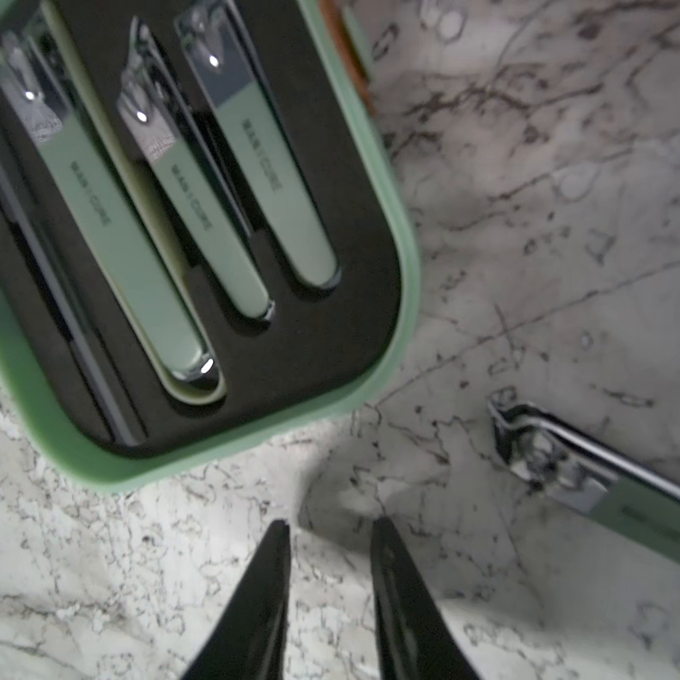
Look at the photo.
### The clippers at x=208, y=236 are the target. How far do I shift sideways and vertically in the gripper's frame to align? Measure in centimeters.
left: 2.7 centimetres, then up: 6.8 centimetres

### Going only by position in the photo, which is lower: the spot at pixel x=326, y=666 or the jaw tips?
the spot at pixel x=326, y=666

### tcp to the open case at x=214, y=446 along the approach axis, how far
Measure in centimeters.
0.7 centimetres

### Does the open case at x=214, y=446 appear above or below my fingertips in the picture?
above

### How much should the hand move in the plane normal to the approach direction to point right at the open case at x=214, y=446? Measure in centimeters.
left: 2.9 centimetres, then up: 2.5 centimetres

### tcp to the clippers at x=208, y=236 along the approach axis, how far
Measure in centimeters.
1.8 centimetres

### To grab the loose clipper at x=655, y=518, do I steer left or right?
right

